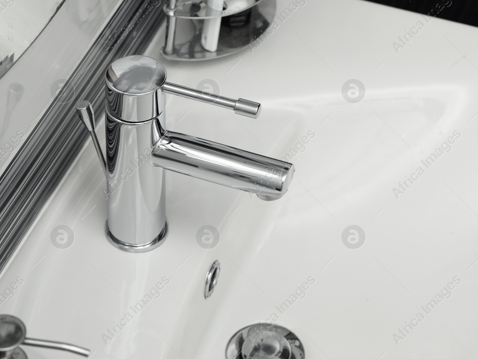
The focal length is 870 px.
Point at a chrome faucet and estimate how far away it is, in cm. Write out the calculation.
Pixel: (164, 153)
Edge pixels: (77, 111), (276, 198)
Apparent span = sqrt((276 - 77)**2 + (198 - 111)**2) = 217 px
Physical span ~ 16.0 cm
Distance from the camera = focal length * physical span / apparent span = 870 * 16.0 / 217 = 64.1 cm
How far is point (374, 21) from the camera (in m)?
0.927
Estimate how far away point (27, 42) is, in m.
0.642
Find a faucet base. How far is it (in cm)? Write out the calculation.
Pixel: (137, 246)
Edge pixels: (109, 242), (165, 239)
Apparent span = sqrt((165 - 109)**2 + (242 - 239)**2) = 56 px
Physical span ~ 4.6 cm
Distance from the camera = focal length * physical span / apparent span = 870 * 4.6 / 56 = 71.5 cm
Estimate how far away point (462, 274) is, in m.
0.780
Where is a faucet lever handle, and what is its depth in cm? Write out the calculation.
Pixel: (215, 99)
Edge pixels: (161, 86), (259, 111)
Apparent span = sqrt((259 - 161)**2 + (111 - 86)**2) = 101 px
Physical span ~ 7.4 cm
Distance from the camera = focal length * physical span / apparent span = 870 * 7.4 / 101 = 63.7 cm
